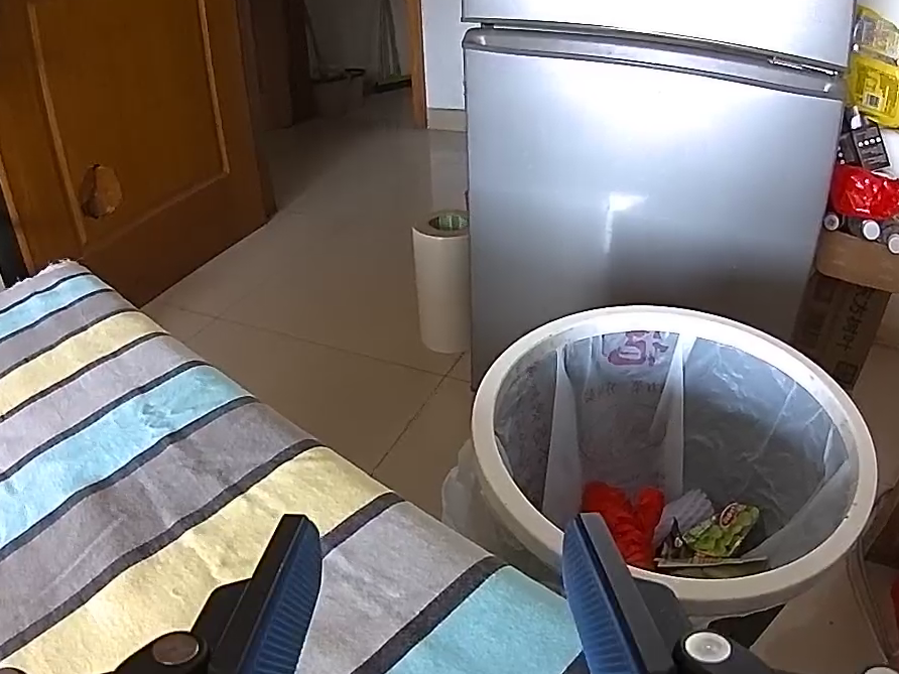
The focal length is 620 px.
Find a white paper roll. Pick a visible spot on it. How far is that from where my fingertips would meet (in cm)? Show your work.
Where the fingertips would meet: at (445, 529), depth ≈ 13.1 cm
White paper roll: at (444, 233), depth ≈ 107.7 cm
Forward = object depth − fingertip depth = 107.7 − 13.1 = 94.6 cm
Right of the fingertips ≈ -0.3 cm
Down from the fingertips ≈ -27.2 cm
Distance = √(forward² + right² + down²) = √(94.6² + (-0.3)² + (-27.2)²) = 98.4 cm
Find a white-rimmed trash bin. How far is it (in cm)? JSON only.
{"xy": [674, 401], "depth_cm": 45.1}
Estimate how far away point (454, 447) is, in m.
1.00
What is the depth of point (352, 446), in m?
1.01
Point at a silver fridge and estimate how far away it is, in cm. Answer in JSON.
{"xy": [641, 92], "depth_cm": 65.0}
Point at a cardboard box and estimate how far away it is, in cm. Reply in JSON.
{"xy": [859, 274], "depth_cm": 89.8}
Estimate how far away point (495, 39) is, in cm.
70.8
